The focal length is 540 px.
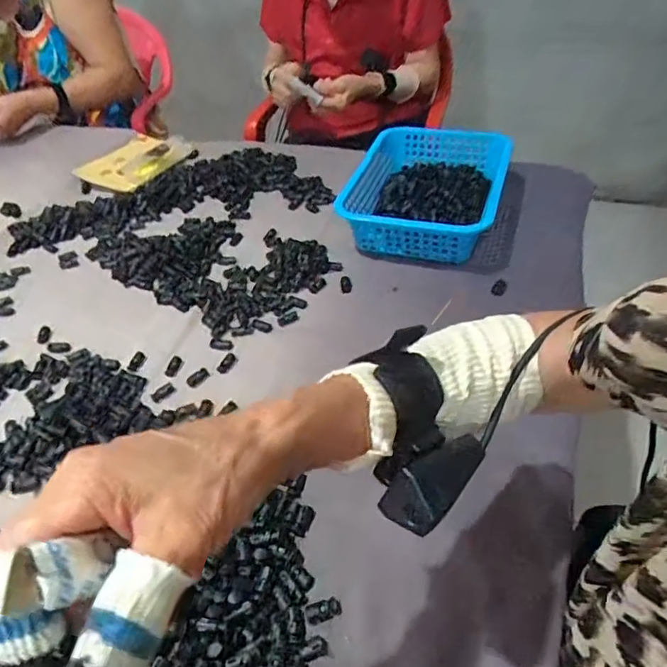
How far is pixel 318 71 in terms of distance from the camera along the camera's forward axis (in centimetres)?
121.8

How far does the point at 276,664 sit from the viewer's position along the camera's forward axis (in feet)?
1.34

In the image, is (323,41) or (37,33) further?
(37,33)

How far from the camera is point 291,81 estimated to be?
1.06 metres

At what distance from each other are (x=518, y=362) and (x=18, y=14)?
4.660ft

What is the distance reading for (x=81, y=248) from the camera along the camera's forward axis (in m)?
0.90

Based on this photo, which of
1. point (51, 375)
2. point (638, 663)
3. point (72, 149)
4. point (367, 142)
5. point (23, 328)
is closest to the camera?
point (638, 663)

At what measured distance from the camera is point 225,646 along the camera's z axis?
16.47 inches

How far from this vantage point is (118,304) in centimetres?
77.9

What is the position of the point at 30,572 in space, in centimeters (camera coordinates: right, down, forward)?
(-9.3, 7.3, 16.5)

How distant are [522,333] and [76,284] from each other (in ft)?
2.29

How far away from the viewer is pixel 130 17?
149.1cm

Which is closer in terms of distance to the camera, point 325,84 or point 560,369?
point 560,369

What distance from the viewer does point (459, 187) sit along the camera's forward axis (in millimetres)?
829

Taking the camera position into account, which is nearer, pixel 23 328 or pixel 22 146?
pixel 23 328

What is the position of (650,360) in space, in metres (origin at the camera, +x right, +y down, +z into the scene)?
(0.159, 0.013, 0.272)

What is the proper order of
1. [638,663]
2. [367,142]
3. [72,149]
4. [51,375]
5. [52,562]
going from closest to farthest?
[52,562]
[638,663]
[51,375]
[72,149]
[367,142]

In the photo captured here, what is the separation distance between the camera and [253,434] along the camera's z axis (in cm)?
22.8

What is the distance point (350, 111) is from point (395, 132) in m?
0.26

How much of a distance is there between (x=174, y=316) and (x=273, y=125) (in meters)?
0.62

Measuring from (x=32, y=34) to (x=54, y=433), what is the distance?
1.11 m

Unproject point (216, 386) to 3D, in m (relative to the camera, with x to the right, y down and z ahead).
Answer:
(-0.138, 0.063, 0.643)

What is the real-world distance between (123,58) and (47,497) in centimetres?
139.3
